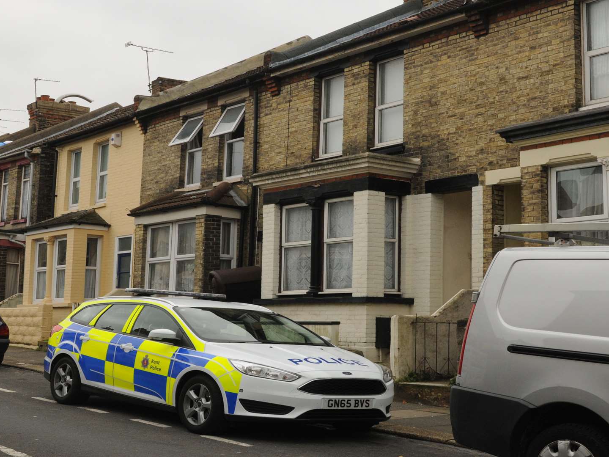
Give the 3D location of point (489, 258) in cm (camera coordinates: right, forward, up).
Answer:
(295, 1335, -48)

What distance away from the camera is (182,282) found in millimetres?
19625

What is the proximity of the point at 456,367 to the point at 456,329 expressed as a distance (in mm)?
644

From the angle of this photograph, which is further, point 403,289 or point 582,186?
point 403,289

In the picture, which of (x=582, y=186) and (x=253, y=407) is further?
(x=582, y=186)

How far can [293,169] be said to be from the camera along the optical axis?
15979 mm

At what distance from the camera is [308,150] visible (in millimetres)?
17155

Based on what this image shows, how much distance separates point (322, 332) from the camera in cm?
1438

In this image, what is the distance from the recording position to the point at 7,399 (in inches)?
435

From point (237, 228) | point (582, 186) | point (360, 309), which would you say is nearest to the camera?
point (582, 186)

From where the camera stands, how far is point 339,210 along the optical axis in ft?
50.9

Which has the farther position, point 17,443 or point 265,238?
point 265,238

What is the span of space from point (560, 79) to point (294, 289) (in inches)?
250

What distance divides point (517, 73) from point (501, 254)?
7781mm

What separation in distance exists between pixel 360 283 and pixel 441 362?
2316mm

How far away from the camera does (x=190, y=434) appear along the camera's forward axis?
8642 millimetres

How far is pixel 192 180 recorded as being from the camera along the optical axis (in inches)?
821

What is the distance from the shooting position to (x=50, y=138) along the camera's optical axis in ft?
88.5

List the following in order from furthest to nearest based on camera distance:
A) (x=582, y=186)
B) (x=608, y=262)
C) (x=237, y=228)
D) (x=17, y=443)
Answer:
(x=237, y=228) → (x=582, y=186) → (x=17, y=443) → (x=608, y=262)

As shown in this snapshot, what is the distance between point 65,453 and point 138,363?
7.43ft

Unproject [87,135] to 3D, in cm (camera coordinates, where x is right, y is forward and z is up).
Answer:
(-641, 2433, 276)

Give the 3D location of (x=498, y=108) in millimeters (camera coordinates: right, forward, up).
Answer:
(3197, 13775, 1974)

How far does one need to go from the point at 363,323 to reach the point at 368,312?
0.67 feet
